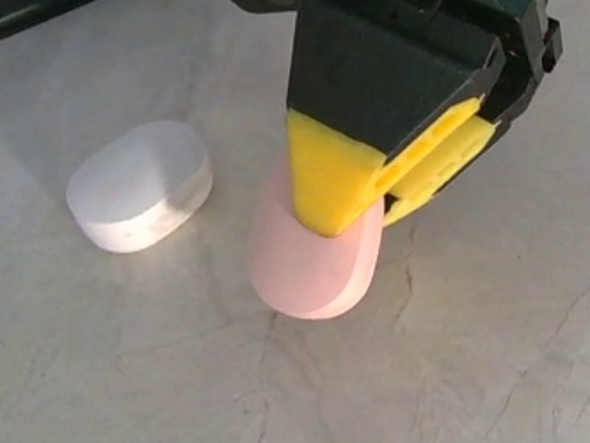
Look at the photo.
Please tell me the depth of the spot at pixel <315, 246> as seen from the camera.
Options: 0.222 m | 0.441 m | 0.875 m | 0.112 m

0.222 m

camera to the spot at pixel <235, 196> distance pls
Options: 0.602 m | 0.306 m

0.306 m

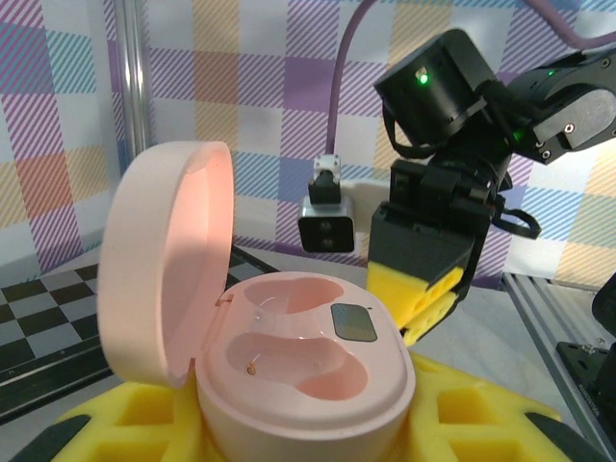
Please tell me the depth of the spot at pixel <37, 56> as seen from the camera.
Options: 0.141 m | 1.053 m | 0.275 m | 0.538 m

0.538 m

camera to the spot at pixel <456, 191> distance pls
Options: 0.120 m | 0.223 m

0.223 m

